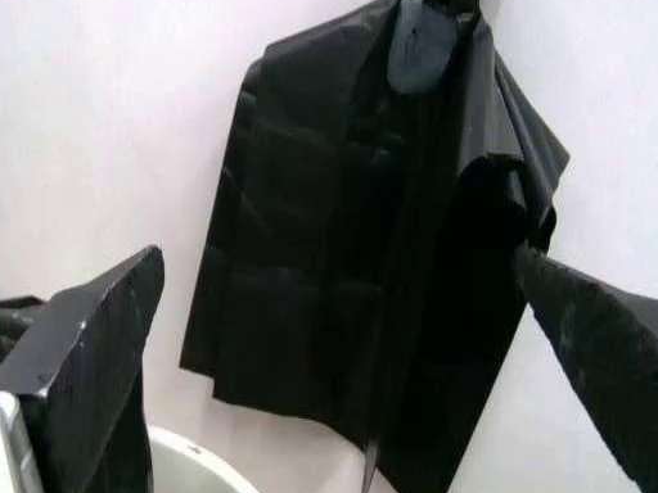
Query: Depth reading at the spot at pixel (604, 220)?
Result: About 38 centimeters from the camera.
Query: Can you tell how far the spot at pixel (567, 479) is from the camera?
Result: Depth: 42 centimeters.
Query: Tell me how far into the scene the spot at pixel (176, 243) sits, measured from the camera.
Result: The spot at pixel (176, 243) sits about 50 centimeters away.
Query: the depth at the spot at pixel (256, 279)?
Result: Somewhere near 42 centimeters.
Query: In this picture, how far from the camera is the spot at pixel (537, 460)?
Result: It's about 42 centimeters away.
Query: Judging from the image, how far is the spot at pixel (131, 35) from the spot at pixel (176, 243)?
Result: Roughly 19 centimeters in a straight line.
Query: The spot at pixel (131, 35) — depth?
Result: Its depth is about 48 centimeters.
